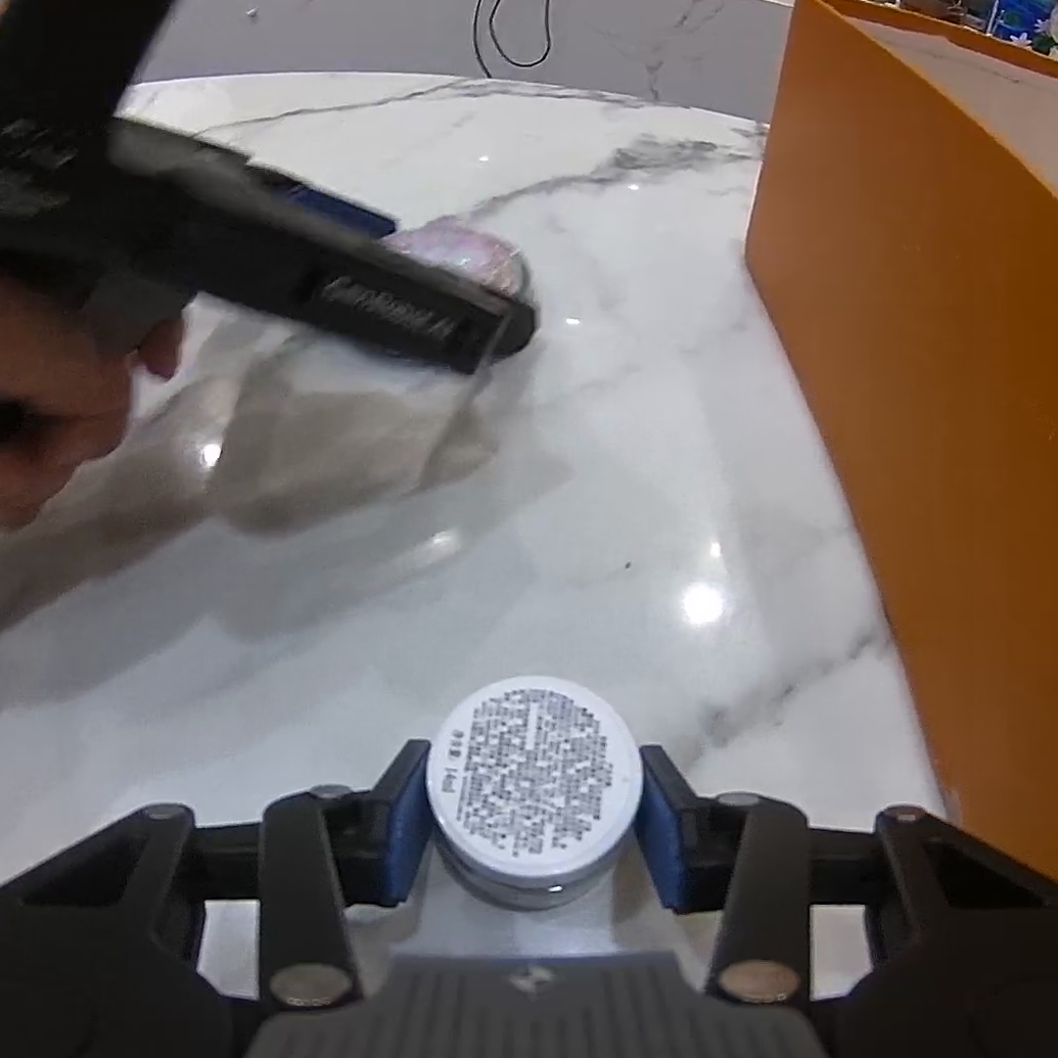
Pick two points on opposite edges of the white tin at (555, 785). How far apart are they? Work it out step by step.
Physical span: about 3.5 cm
Edge pixels: (434, 819), (642, 761)
Span in pixels = sqrt((642 - 434)^2 + (819 - 761)^2) = 216 px
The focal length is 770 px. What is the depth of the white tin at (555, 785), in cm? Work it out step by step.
Depth = focal length * physical span / span in pixels = 770 * 3.5 / 216 = 12.5 cm
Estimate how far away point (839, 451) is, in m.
0.221
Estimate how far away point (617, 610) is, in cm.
19.9
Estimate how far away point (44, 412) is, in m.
0.150
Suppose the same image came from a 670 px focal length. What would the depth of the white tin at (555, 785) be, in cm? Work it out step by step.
Depth = focal length * physical span / span in pixels = 670 * 3.5 / 216 = 10.9 cm
